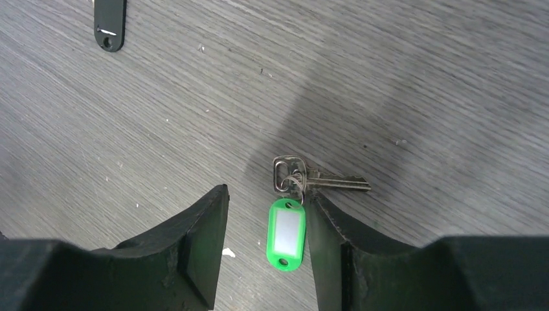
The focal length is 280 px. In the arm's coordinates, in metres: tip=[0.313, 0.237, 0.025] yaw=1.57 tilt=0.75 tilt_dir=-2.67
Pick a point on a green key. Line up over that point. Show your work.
Green key: pixel (287, 213)
Where the gripper would land: (274, 185)
Gap right in the image ≈ 0.009 m
Gap up in the image ≈ -0.014 m
Image right, in the arm's axes = (cos(yaw), sin(yaw)) = (cos(1.57), sin(1.57)) = (0.001, 1.000)
Image up, in the arm's axes = (-sin(yaw), cos(yaw)) = (-1.000, 0.001)
Move = gap right * image right + gap up * image up = 0.009 * (0.001, 1.000) + (-0.014) * (-1.000, 0.001) = (0.014, 0.009) m
Target = tip + move = (0.313, 0.237) + (0.014, 0.009) = (0.327, 0.246) m
Length of the move = sqrt(0.014^2 + 0.009^2) = 0.017 m
Lined up before the move (within 0.02 m)? 0.017 < 0.02, so yes
